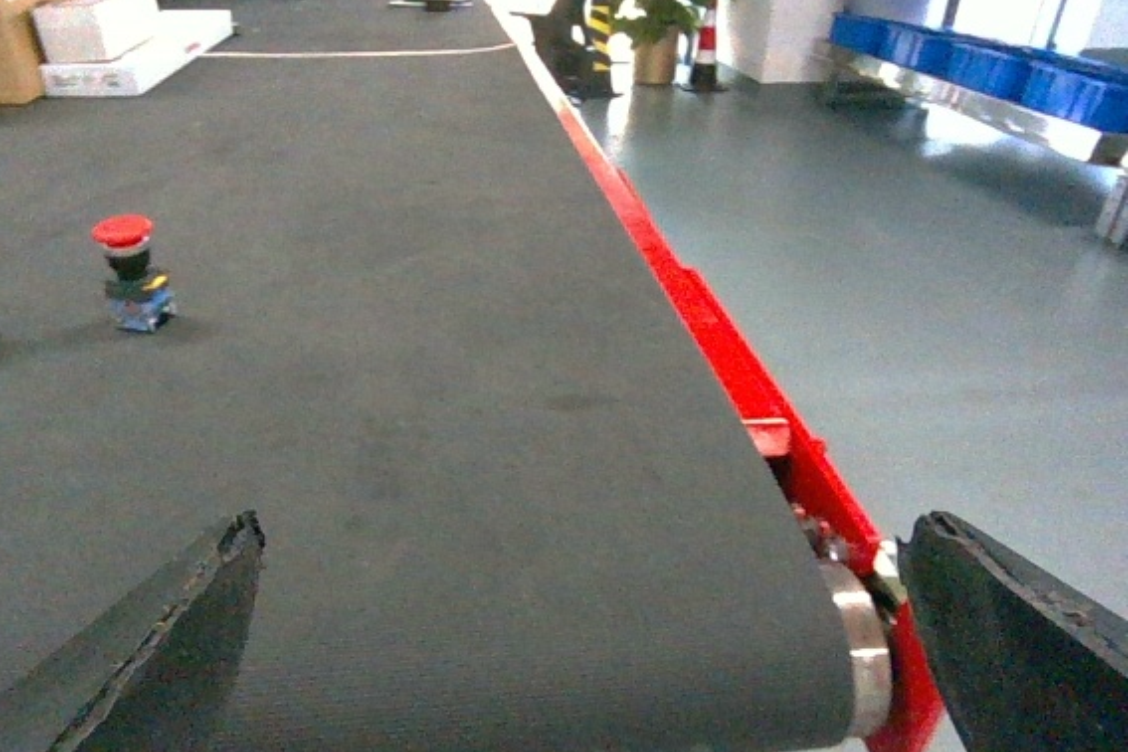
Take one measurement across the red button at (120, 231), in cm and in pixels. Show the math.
Physical size ≈ 3.9 cm
Edges: (92, 231), (150, 231)
Size in the image = 150 - 92 = 58 px
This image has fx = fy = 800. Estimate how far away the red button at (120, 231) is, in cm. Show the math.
Depth = focal length × physical size / size in the image = 800 × 3.9 / 58 = 53.8 cm
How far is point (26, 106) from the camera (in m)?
1.132
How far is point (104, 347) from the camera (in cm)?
56.1
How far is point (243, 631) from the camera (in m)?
0.095
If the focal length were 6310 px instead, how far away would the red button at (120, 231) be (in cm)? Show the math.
Depth = focal length × physical size / size in the image = 6310 × 3.9 / 58 = 424.3 cm
